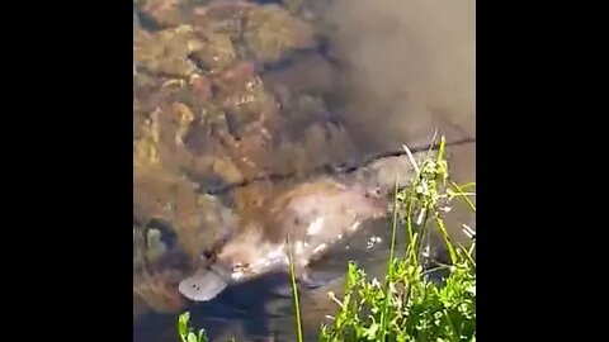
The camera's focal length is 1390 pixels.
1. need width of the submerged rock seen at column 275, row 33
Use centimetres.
12 cm
